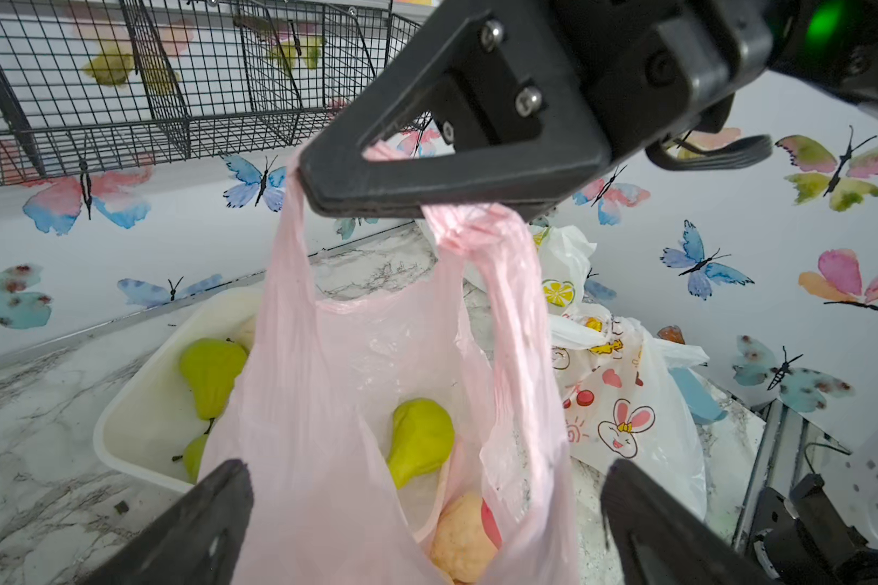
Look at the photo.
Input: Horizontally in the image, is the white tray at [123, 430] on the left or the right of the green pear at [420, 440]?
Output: left
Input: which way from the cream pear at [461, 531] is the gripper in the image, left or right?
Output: left
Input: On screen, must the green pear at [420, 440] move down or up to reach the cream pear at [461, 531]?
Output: down
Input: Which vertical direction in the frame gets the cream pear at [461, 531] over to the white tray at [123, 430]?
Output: up
